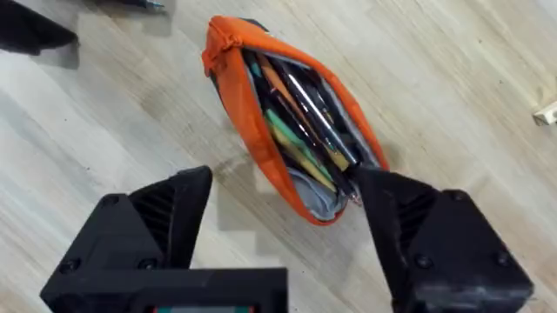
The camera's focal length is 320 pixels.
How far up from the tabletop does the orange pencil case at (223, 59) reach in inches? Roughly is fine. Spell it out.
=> Four inches
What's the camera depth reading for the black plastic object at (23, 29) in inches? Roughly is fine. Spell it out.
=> Eleven inches
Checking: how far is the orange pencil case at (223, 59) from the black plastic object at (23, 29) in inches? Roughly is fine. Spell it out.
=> Seven inches
